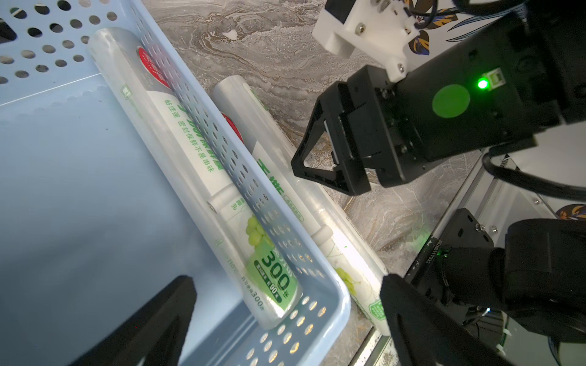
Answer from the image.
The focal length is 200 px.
**Question:** The light blue basket at (x=100, y=237) should sit in the middle of the final image. Trimming is not allowed, only adding canvas: which side, right or left?
**Answer:** left

**Question:** Which of the image's two halves, left or right, should you print if you want the part of the light blue basket at (x=100, y=237) in the print?
**Answer:** left

